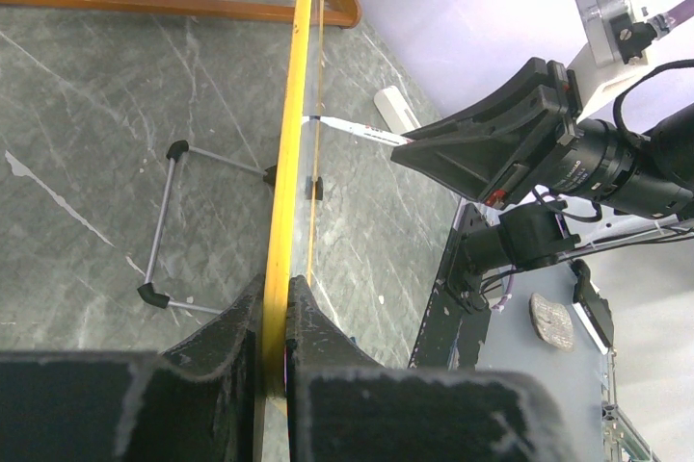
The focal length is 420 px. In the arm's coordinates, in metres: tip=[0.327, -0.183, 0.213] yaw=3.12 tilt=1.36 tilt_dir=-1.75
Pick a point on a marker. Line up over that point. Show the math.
Marker: pixel (395, 139)
Spot straight below the gripper: (118, 350)
Offset right in the image ≈ 0.153 m
Offset up in the image ≈ 0.168 m
Image right, in the arm's axes = (cos(yaw), sin(yaw)) = (cos(3.12), sin(3.12)) = (-1.000, 0.022)
Image up, in the arm's axes = (-sin(yaw), cos(yaw)) = (-0.022, -1.000)
Move = offset right · image right + offset up · image up = 0.153 · (-1.000, 0.022) + 0.168 · (-0.022, -1.000) = (-0.157, -0.165) m
Goal = tip + move = (0.327, -0.183) + (-0.157, -0.165) = (0.170, -0.348) m
Length of the move = √((-0.157)² + (-0.165)²) = 0.228 m
Already lined up (within 0.02 m)? 0.228 ≥ 0.02, so no
